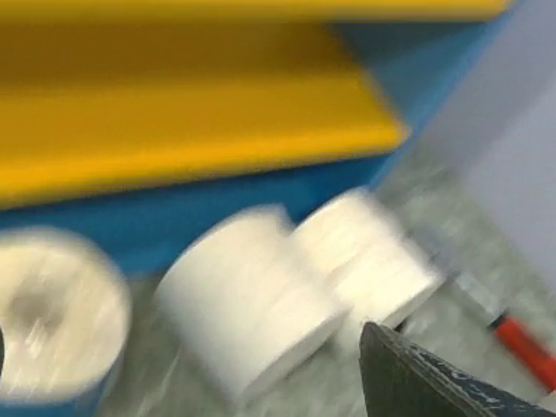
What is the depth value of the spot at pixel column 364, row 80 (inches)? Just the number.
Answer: 22.7
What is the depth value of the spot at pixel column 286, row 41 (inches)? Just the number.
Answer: 22.5
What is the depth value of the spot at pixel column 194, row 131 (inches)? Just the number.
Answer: 17.9
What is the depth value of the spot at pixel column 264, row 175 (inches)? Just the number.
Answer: 25.5
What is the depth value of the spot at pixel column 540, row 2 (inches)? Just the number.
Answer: 27.7
